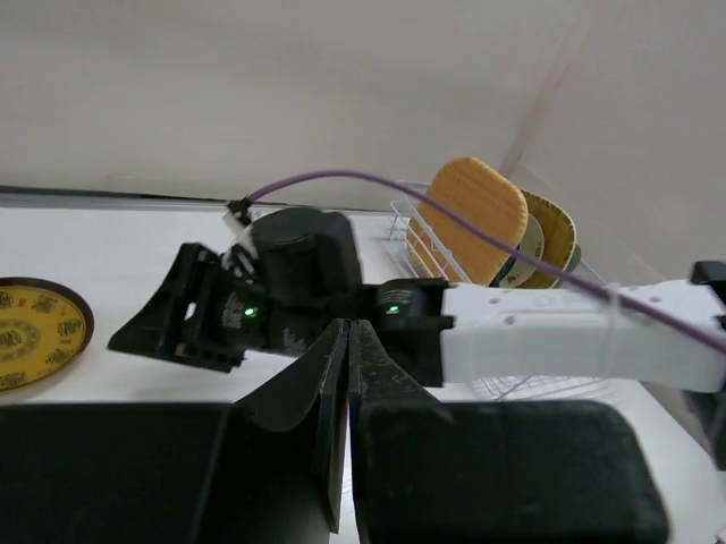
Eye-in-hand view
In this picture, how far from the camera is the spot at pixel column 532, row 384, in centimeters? 67.2 centimeters
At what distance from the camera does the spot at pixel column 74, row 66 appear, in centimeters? 54.6 centimeters
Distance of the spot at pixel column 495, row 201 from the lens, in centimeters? 64.5 centimeters
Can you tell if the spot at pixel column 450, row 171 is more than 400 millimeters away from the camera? yes
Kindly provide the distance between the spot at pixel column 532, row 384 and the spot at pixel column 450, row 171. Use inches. 14.0 inches
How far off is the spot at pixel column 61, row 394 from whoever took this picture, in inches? 16.8 inches
